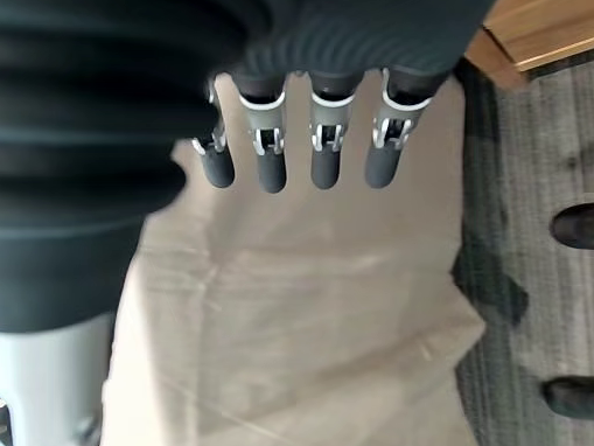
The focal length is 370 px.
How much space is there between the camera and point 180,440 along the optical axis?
0.694 feet

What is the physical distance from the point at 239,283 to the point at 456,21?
0.197 meters

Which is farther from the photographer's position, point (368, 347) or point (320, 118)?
point (368, 347)

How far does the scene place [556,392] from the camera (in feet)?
1.726

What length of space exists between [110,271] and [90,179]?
17mm

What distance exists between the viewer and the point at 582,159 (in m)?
0.510

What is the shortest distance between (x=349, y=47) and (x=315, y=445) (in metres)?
0.275

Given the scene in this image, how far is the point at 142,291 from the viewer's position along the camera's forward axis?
20.7 cm

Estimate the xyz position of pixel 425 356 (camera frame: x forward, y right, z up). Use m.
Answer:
(0.363, 0.127, -0.133)

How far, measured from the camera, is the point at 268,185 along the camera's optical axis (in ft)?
0.571

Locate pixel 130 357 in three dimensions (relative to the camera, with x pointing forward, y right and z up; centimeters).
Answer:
(21.8, -10.3, -8.3)

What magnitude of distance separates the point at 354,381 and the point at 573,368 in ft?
1.349

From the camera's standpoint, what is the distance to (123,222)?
58 millimetres

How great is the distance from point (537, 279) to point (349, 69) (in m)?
0.579

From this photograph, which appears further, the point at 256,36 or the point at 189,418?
the point at 189,418

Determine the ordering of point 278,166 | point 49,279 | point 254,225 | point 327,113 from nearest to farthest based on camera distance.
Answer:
1. point 49,279
2. point 327,113
3. point 278,166
4. point 254,225

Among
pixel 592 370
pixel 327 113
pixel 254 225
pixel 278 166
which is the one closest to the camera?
pixel 327 113

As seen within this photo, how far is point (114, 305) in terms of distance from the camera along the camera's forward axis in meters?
0.064

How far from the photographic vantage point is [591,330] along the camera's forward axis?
50.9cm

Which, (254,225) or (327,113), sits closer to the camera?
(327,113)

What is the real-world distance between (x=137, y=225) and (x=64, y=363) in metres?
0.025

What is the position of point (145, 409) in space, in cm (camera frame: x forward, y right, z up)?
(21.4, -9.3, -11.4)

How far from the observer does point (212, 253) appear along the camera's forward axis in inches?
9.12
